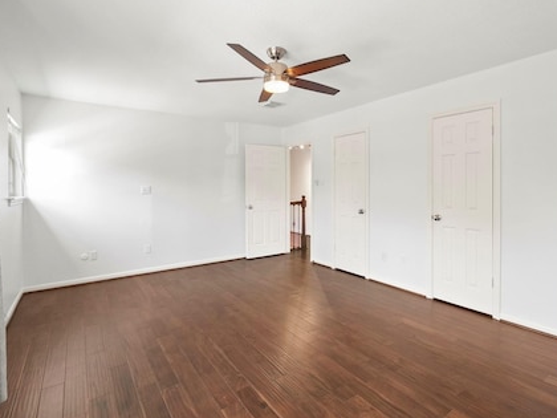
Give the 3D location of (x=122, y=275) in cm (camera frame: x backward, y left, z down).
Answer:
(-478, 223, 92)

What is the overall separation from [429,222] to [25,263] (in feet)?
16.3

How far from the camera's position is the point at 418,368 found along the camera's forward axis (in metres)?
2.30

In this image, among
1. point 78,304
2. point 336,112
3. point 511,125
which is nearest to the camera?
point 511,125

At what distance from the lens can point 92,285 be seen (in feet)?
14.6

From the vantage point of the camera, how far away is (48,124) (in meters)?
4.15

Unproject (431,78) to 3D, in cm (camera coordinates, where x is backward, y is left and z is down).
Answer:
(-318, -170, -144)

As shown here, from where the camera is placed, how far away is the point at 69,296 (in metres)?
4.04

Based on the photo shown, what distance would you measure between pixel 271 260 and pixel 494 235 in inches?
139

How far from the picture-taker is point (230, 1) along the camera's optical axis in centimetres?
188

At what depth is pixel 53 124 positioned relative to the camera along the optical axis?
13.7 feet

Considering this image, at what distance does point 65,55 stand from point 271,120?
313 cm

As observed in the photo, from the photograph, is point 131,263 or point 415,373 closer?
point 415,373

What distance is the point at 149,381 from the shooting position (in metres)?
2.30

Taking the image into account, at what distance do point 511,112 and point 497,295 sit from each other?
5.86 feet

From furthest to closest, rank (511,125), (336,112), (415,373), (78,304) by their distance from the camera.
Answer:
(336,112), (78,304), (511,125), (415,373)

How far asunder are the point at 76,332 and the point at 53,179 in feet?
7.16

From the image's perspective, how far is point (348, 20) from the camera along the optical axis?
2.04 meters

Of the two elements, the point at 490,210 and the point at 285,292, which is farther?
the point at 285,292

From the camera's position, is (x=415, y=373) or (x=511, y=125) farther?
(x=511, y=125)

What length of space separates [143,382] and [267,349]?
0.90 m

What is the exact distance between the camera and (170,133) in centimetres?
496

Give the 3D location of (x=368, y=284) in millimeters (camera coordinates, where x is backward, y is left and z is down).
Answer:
(-4198, -1227, 984)
